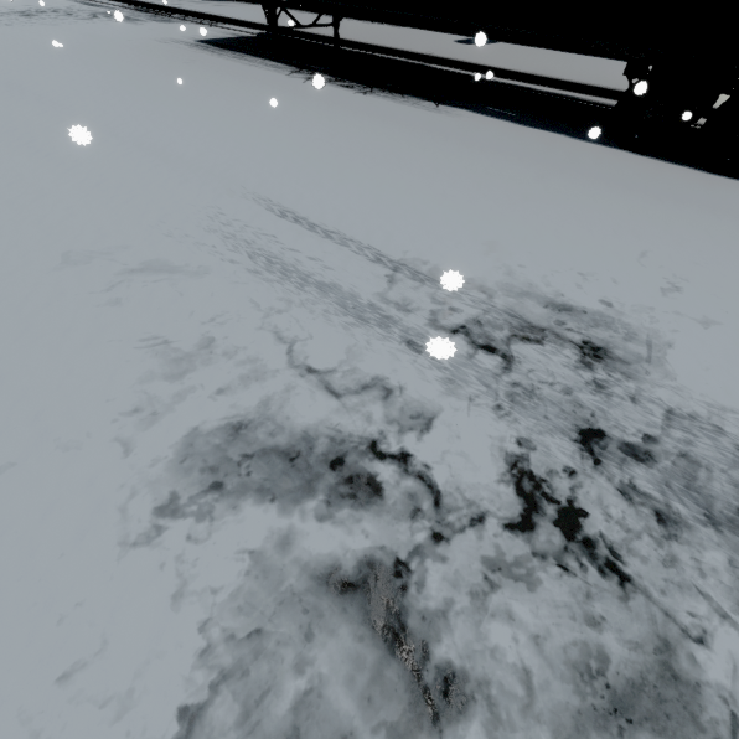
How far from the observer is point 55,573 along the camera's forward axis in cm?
180

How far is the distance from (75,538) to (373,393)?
1665mm

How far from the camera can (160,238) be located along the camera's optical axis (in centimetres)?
379

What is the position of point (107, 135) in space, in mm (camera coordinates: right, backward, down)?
(-3747, -5712, -3353)

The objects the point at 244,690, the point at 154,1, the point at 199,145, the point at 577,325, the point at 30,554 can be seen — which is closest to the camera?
the point at 244,690

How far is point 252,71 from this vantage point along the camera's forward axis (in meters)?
9.13

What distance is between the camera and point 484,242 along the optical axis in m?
3.97

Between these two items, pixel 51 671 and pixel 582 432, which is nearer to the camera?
pixel 51 671

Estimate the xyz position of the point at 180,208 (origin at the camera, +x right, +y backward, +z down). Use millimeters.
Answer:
(-2000, -4229, -1708)

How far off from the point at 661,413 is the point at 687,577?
1.04 m

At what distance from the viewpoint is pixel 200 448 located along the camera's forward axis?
2260mm

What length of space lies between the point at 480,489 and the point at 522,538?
304 millimetres

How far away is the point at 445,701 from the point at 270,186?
4.88m

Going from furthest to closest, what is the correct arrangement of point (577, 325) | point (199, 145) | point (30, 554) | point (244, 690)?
point (199, 145)
point (577, 325)
point (30, 554)
point (244, 690)

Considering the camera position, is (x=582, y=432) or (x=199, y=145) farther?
(x=199, y=145)

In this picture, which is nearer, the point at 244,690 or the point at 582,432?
the point at 244,690

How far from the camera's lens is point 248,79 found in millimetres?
8508

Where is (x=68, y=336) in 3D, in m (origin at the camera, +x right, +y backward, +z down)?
(-2.09, -2.83, -0.23)

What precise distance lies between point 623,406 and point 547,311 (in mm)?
990

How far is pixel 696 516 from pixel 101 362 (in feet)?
11.9

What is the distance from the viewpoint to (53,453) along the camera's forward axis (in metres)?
2.21

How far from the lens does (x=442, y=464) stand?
221 cm

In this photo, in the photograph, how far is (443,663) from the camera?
161 centimetres
